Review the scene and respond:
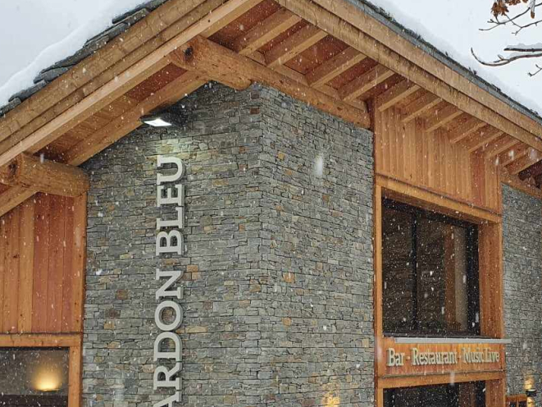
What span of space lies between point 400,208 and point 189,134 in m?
3.41

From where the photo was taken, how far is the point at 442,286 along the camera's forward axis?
34.8 ft

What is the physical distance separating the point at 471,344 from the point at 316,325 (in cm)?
298

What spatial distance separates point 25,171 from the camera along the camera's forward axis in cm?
751

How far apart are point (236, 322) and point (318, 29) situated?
2.40 m

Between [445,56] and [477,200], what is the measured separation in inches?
91.1

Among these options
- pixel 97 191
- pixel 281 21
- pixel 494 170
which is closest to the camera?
pixel 281 21

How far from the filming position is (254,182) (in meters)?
7.11

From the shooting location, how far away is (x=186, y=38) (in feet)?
21.7

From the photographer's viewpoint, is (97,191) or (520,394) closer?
(97,191)

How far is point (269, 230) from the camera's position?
711cm

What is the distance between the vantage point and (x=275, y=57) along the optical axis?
23.9 ft

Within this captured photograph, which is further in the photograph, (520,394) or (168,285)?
(520,394)

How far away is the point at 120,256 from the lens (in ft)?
25.7

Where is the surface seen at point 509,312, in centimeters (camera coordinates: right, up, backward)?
(299, -136, -1091)

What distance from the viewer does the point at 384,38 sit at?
25.0 ft

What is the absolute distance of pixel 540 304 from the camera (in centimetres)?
1192

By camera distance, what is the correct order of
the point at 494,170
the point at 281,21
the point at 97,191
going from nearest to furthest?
the point at 281,21 < the point at 97,191 < the point at 494,170

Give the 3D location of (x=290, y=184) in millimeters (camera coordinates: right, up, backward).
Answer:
(168, 159, -7412)

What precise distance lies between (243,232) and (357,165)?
168cm

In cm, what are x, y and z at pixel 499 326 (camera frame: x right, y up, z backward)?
(278, -149, -1055)

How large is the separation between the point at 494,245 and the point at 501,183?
0.82m
